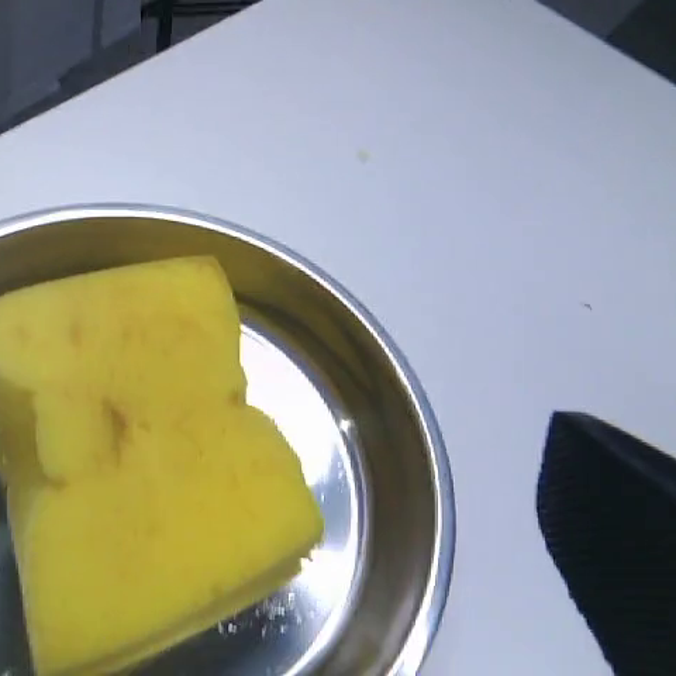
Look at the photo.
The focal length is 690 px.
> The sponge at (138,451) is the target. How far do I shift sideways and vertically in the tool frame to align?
4.1 centimetres to the left and 5.1 centimetres down
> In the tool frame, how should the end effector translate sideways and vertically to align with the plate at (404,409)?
5.9 centimetres to the right and 7.1 centimetres down
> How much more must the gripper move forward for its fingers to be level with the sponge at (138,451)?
9.4 centimetres
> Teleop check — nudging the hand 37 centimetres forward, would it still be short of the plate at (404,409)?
No
